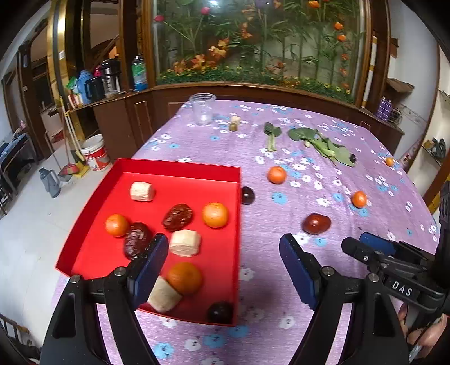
I need the length of the wrinkled brown date located at (179, 217).

1.7 inches.

Looking at the picture, what's the actual width of the wrinkled brown date located at (179, 217)?

1.1 inches.

which is nearer, the wrinkled brown date located at (179, 217) or the tangerine located at (185, 276)

The tangerine.

